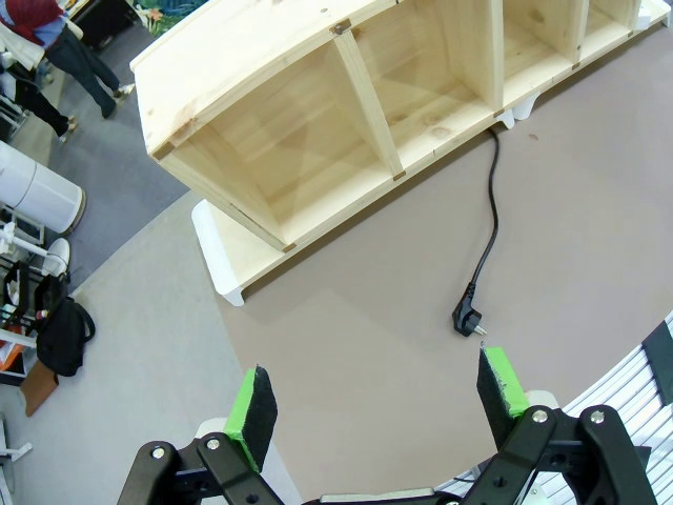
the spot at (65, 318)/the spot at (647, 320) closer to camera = The spot at (647, 320).
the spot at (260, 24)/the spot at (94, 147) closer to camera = The spot at (260, 24).
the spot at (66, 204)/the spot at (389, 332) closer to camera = The spot at (389, 332).
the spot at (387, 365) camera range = 52.0 cm.
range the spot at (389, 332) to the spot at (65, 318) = 212.5 cm.
